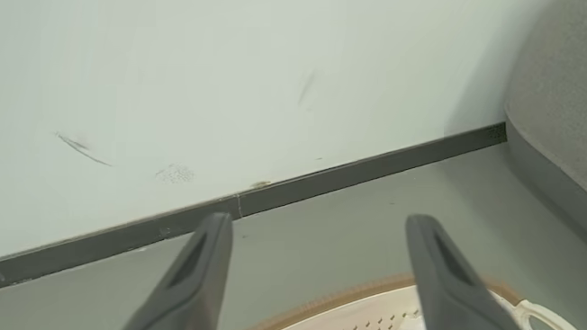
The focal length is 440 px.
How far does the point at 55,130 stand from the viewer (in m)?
0.466

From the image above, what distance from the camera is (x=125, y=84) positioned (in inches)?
18.06

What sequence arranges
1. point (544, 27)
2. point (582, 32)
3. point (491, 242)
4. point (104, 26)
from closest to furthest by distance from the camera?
1. point (104, 26)
2. point (582, 32)
3. point (544, 27)
4. point (491, 242)

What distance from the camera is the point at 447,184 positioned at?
678mm

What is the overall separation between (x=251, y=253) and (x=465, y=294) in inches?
21.13

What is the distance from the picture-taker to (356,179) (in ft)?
2.222

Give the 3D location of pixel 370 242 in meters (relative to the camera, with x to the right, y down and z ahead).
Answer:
(0.106, 0.107, 0.601)

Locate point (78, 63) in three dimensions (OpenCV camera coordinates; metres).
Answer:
(-0.202, -0.096, 0.429)

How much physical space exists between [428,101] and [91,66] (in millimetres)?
429

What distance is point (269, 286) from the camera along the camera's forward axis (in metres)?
0.557

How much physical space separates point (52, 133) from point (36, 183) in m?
0.071

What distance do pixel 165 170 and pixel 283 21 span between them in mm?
229

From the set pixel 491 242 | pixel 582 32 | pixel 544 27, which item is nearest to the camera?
pixel 582 32

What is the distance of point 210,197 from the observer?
1.984ft

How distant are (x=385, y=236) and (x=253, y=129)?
0.236 meters

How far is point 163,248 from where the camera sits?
23.92 inches

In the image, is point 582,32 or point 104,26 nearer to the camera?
point 104,26

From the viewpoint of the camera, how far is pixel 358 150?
645 mm

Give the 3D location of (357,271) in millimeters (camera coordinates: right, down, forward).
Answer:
(84, 138, 568)

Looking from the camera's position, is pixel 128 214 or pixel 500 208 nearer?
pixel 128 214

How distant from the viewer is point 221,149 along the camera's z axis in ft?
1.827

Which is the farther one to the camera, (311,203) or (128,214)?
(311,203)

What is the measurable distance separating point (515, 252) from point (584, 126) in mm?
195
